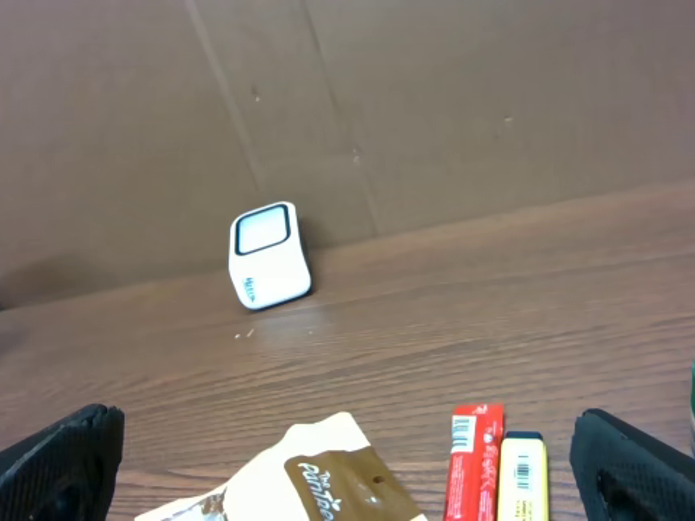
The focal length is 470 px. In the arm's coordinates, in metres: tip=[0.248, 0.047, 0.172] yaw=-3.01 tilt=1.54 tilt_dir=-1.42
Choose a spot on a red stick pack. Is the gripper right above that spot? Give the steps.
Red stick pack: pixel (477, 418)
Going straight down, the gripper lands: below the image
Error right in the image ≈ 0.030 m
Error up in the image ≈ 0.159 m
Image right, in the arm's axes = (cos(yaw), sin(yaw)) = (cos(-3.01), sin(-3.01)) = (-0.991, -0.131)
Image up, in the arm's axes = (-sin(yaw), cos(yaw)) = (0.131, -0.991)
Move = error right × image right + error up × image up = 0.030 × (-0.991, -0.131) + 0.159 × (0.131, -0.991) = (-0.009, -0.161) m
Goal = tip + move = (0.248, 0.047) + (-0.009, -0.161) = (0.239, -0.114) m
Length of the move = √((-0.009)² + (-0.161)²) = 0.161 m
Lined up (within 0.02 m)? 0.161 ≥ 0.02, so no
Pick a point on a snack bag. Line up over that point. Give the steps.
Snack bag: pixel (319, 478)
Going straight down, the gripper lands: below the image
Error right in the image ≈ -0.072 m
Error up in the image ≈ 0.128 m
Image right, in the arm's axes = (cos(yaw), sin(yaw)) = (cos(-3.01), sin(-3.01)) = (-0.991, -0.131)
Image up, in the arm's axes = (-sin(yaw), cos(yaw)) = (0.131, -0.991)
Move = error right × image right + error up × image up = -0.072 × (-0.991, -0.131) + 0.128 × (0.131, -0.991) = (0.088, -0.117) m
Goal = tip + move = (0.248, 0.047) + (0.088, -0.117) = (0.336, -0.070) m
Length of the move = √(0.088² + (-0.117)²) = 0.146 m
Lined up already (within 0.02 m)? 0.146 ≥ 0.02, so no
